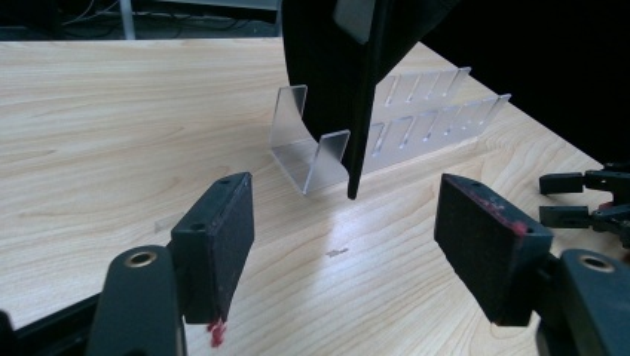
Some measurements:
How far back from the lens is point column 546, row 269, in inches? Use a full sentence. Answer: The depth of point column 546, row 269 is 2.7 inches.
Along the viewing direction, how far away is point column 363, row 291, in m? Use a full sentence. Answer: The depth of point column 363, row 291 is 0.235 metres.
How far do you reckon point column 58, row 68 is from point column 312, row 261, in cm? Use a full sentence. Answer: Measured point to point, point column 58, row 68 and point column 312, row 261 are 31.6 centimetres apart.
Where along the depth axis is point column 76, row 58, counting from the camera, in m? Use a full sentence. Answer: From the viewpoint of this photo, point column 76, row 58 is 0.338 metres away.
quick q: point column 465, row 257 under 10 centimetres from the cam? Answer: yes
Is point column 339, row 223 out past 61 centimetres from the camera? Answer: no
